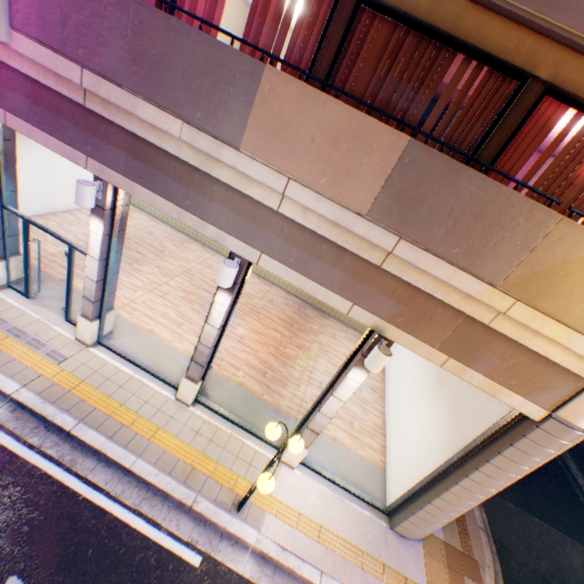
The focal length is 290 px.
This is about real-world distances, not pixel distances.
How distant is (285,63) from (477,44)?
9.01 ft

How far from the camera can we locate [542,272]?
3715 mm

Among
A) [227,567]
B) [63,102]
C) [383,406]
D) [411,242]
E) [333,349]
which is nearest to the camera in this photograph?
[411,242]

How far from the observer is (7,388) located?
578 cm

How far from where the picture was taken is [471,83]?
446 cm

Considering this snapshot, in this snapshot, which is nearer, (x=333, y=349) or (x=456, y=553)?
(x=456, y=553)

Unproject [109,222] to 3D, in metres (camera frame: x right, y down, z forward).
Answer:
(-3.59, -1.37, 5.73)

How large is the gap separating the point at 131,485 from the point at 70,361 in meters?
3.16

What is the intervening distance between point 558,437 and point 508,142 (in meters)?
4.74

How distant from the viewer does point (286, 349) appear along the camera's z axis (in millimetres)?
10305

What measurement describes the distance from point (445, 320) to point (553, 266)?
1.45 m

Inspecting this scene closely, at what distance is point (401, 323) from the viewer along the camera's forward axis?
4.73m

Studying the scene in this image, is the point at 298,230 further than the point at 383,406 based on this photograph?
No

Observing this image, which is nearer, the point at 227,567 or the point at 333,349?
the point at 227,567

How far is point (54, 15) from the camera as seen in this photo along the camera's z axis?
412 cm

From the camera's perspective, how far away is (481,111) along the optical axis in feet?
14.9

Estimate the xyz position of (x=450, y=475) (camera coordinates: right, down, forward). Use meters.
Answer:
(3.17, 3.68, 5.85)

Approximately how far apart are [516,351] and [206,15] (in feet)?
24.6

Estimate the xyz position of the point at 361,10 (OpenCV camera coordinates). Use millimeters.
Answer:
(1067, -4304, 4465)

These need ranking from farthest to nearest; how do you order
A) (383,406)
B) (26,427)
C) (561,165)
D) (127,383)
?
(383,406) > (127,383) > (26,427) > (561,165)

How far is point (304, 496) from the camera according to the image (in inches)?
255

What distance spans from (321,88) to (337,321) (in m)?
9.81

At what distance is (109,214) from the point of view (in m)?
5.65
